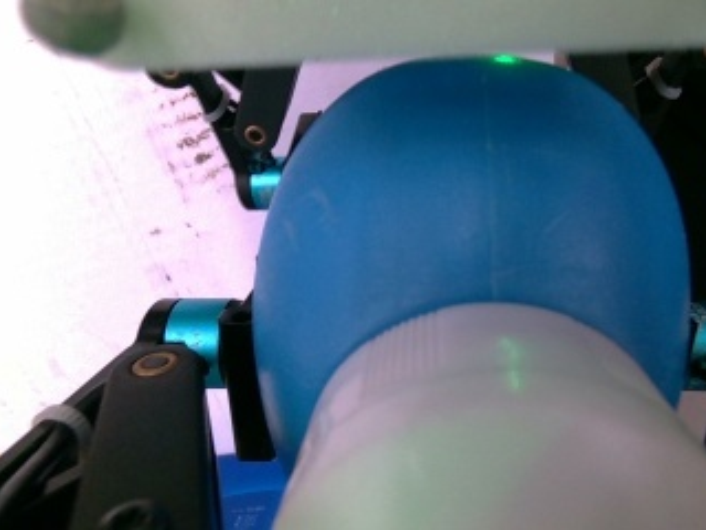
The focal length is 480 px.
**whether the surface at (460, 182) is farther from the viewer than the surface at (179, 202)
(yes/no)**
no

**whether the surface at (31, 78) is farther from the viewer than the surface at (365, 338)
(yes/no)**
yes

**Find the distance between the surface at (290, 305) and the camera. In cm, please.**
8.7 cm

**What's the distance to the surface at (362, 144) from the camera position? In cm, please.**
8.4 cm

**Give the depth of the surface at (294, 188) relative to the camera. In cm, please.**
9.1 cm

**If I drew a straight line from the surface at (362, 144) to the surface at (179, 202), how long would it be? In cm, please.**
24.9 cm

